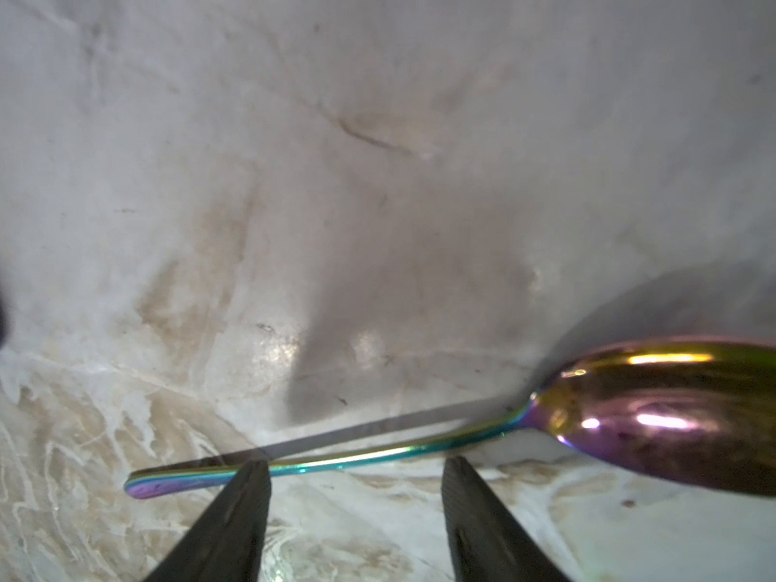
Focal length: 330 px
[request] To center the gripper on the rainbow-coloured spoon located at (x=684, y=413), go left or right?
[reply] right
